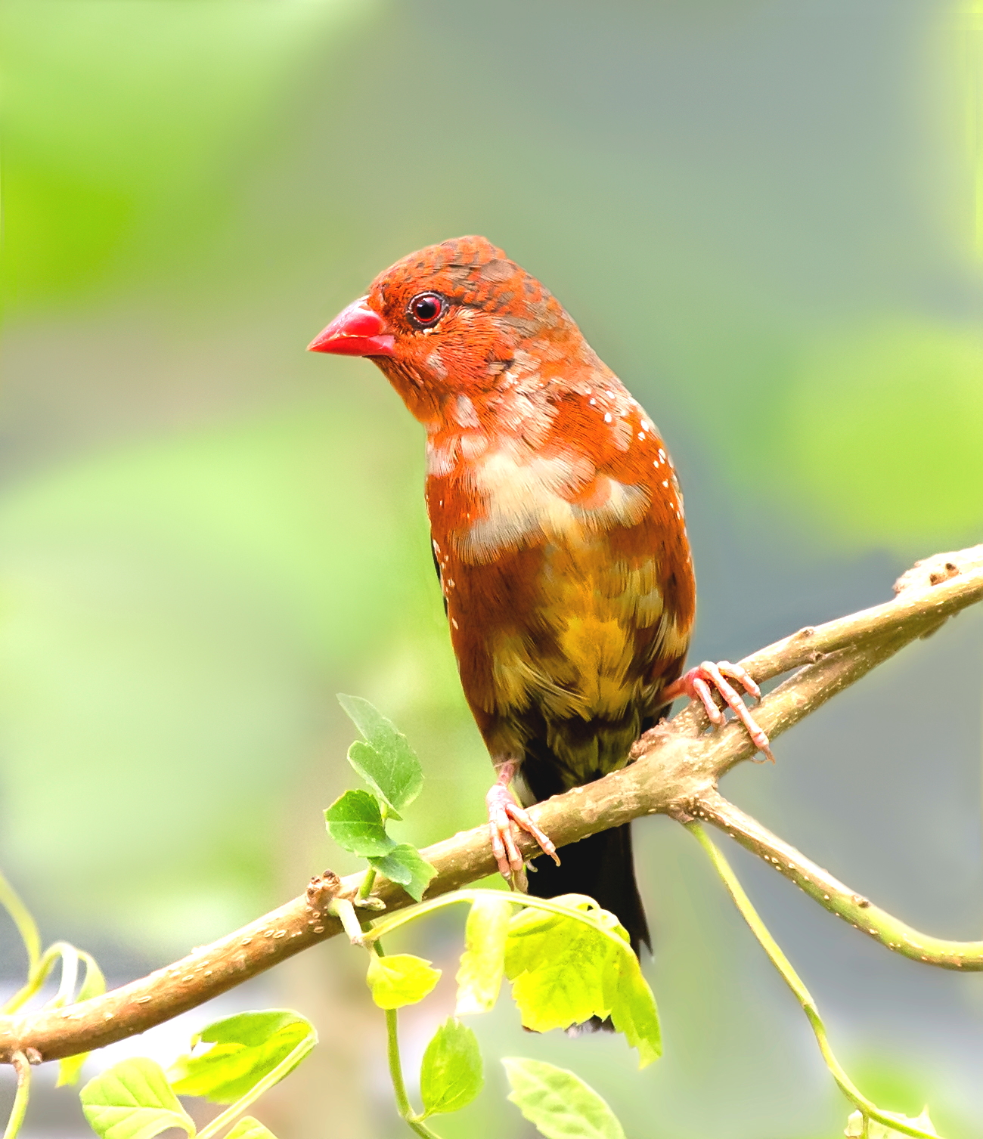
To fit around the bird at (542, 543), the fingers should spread 3.2 cm.
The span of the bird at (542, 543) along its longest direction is 9.4 cm.
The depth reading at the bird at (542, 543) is 21.9 cm.
